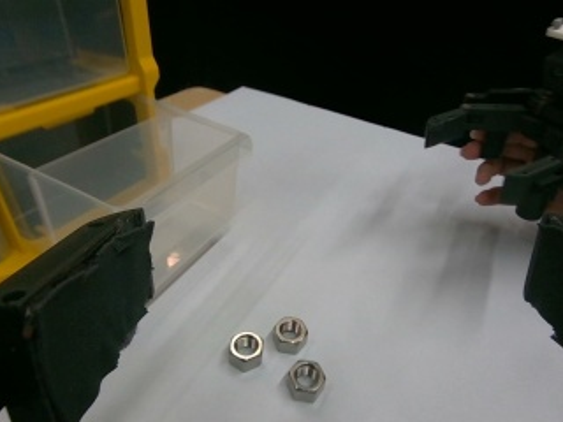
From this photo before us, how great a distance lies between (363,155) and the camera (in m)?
0.477

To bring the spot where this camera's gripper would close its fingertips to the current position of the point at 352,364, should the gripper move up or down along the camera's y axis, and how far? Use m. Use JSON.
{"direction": "down", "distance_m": 0.094}

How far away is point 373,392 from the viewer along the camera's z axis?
0.234 m

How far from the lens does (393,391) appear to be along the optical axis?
23.6cm

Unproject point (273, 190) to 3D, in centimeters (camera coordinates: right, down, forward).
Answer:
(-0.7, -2.1, 40.1)

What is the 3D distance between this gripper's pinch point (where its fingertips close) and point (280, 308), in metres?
0.181

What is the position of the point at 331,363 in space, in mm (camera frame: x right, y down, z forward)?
(33, 100, 249)

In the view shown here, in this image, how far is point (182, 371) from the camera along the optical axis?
0.238 meters

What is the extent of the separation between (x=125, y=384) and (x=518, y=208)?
0.296m

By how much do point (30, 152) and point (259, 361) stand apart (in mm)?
209

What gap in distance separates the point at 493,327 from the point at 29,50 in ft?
1.203

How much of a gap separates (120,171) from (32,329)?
247 millimetres

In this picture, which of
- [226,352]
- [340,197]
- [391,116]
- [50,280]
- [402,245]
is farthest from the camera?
[391,116]

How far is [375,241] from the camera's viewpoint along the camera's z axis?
349 millimetres

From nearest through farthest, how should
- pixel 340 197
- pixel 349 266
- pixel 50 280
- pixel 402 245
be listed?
pixel 50 280
pixel 349 266
pixel 402 245
pixel 340 197

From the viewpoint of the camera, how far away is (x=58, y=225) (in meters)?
0.236

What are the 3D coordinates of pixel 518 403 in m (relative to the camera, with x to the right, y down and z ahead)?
(0.152, 0.123, 0.234)

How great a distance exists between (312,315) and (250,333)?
51 mm

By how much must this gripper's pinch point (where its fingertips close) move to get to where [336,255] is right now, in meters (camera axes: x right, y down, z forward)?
(0.033, 0.031, 0.217)

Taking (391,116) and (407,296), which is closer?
(407,296)

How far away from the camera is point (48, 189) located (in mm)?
219

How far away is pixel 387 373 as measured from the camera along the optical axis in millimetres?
245

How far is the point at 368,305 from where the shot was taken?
290 mm

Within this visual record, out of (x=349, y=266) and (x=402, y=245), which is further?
(x=402, y=245)

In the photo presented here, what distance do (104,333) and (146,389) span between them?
0.181m

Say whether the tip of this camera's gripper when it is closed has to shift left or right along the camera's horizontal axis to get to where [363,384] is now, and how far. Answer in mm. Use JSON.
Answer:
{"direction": "right", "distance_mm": 36}
